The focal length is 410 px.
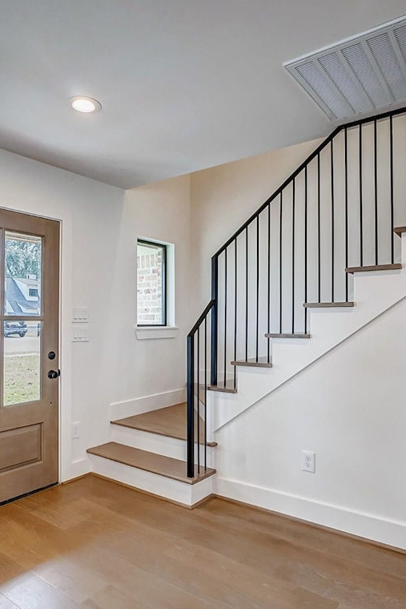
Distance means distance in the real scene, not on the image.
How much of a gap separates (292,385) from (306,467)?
0.53m

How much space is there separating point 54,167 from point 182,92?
58.7 inches

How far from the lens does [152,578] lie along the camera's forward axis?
203 centimetres

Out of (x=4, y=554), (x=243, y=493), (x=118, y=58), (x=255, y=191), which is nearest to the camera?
(x=118, y=58)

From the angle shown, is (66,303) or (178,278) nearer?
(66,303)

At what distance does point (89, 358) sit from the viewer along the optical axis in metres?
3.48

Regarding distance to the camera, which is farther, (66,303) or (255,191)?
(255,191)

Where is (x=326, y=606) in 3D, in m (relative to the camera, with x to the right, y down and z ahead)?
(0.55, 1.36, 1.86)

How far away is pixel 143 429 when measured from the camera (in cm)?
342

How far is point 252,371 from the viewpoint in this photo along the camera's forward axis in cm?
291

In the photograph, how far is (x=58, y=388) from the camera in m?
3.22

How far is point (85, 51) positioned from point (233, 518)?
9.11 feet

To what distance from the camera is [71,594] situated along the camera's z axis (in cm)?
188

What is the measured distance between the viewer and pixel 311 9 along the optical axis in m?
1.61

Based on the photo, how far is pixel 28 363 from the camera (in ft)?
9.85

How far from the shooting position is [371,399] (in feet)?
8.05

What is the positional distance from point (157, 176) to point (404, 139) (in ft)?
6.37

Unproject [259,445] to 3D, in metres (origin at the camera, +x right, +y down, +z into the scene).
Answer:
(0.39, 0.99, 2.87)

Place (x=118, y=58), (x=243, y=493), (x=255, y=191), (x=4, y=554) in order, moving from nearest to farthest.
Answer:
(x=118, y=58) → (x=4, y=554) → (x=243, y=493) → (x=255, y=191)

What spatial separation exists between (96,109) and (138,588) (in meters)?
2.51

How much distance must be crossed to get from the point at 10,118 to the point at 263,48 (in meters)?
1.51

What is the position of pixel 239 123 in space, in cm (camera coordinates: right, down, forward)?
(22, -110, 252)

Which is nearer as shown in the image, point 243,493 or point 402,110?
point 402,110
